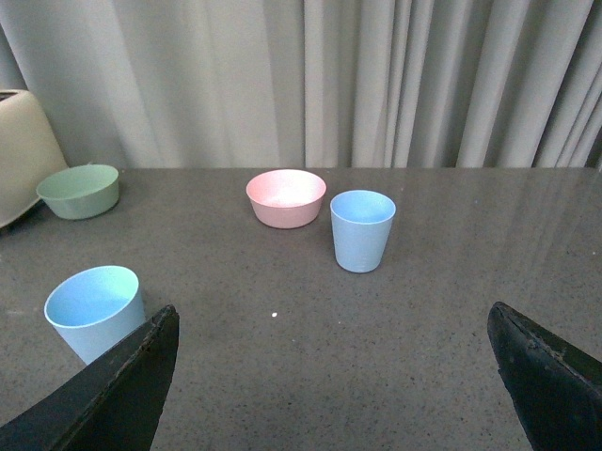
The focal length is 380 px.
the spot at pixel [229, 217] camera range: 58 centimetres.
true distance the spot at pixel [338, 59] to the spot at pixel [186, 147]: 33 centimetres.
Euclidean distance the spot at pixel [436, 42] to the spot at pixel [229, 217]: 44 centimetres.
